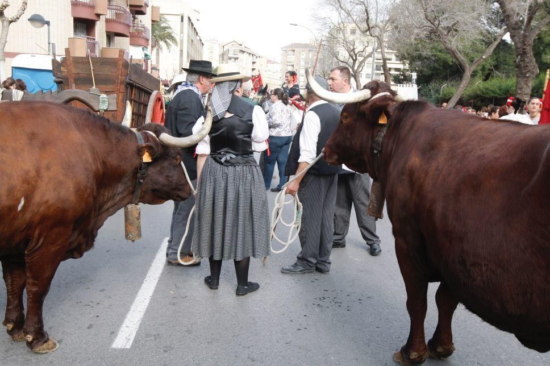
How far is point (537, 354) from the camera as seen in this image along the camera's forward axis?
360 cm

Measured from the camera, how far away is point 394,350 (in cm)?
365

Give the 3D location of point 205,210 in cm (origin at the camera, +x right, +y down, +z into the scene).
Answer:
(-63, 25, 441)

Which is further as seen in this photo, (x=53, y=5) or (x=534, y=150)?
(x=53, y=5)

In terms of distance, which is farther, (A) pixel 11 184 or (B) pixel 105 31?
(B) pixel 105 31

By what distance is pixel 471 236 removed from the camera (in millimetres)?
2361

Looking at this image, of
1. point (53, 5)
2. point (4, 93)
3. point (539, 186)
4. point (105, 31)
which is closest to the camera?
point (539, 186)

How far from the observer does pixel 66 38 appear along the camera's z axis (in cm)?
2956

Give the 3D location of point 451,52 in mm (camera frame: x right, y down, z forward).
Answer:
(7807, -5770, 21750)

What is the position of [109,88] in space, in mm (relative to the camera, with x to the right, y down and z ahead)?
(-2555, -1465, 7609)

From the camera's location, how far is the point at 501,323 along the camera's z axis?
2.39 m

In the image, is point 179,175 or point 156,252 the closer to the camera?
point 179,175

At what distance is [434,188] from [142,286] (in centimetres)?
313

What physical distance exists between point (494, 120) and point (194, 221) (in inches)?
109

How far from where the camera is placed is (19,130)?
10.1 ft

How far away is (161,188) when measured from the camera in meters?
4.16

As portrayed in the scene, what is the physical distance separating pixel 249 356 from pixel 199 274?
177 cm

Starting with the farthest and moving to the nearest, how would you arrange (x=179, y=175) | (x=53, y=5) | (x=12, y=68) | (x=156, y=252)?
1. (x=53, y=5)
2. (x=12, y=68)
3. (x=156, y=252)
4. (x=179, y=175)

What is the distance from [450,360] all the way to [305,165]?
2.22 metres

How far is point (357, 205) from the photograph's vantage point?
19.6 ft

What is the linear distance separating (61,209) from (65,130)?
54 cm

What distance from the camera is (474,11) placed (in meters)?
24.1

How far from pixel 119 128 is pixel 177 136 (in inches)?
56.5
